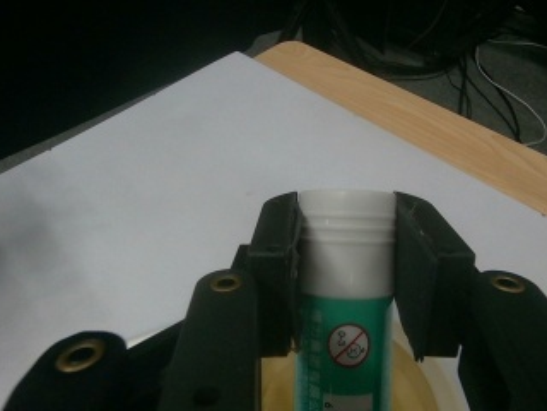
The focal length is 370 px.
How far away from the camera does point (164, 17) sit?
0.56 meters

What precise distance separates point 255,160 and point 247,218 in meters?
0.07

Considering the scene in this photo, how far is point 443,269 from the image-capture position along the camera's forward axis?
0.07 m

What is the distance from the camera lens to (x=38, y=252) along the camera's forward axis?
32.1 centimetres

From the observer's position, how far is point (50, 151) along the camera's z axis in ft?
1.32

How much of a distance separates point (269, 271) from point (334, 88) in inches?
16.45

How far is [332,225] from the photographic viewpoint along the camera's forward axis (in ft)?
0.29

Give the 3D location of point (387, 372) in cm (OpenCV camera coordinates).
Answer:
(2.7, 4.0, 8.7)

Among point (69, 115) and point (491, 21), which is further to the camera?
point (491, 21)

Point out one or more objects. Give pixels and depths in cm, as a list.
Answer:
- green-and-white glue stick [347, 283]: 8.6 cm

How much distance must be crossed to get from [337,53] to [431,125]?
1235mm

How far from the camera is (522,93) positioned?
1341 millimetres

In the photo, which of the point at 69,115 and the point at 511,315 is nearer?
the point at 511,315

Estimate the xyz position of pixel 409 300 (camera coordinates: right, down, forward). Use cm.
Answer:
(3.1, 2.1, 8.1)

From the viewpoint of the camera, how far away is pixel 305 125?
1.261ft

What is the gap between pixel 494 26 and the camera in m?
1.56

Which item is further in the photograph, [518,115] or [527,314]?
[518,115]

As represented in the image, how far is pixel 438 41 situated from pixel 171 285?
4.800 ft
